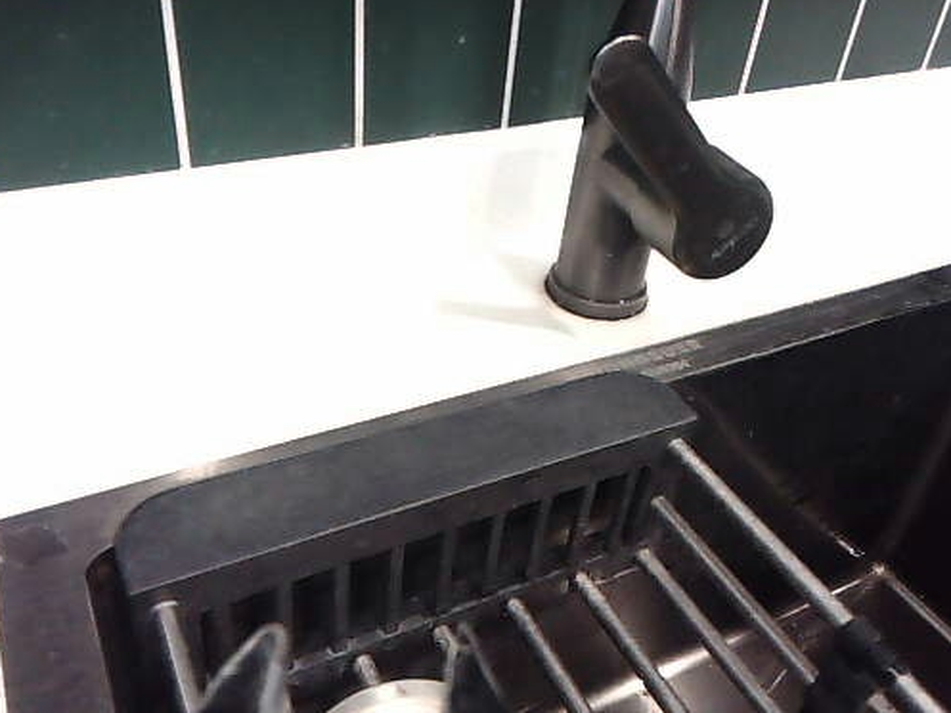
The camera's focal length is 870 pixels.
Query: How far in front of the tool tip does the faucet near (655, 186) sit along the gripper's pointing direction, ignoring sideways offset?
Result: 22.8 cm
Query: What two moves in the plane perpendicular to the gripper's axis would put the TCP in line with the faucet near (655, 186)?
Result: 7.9 cm right, 2.9 cm down
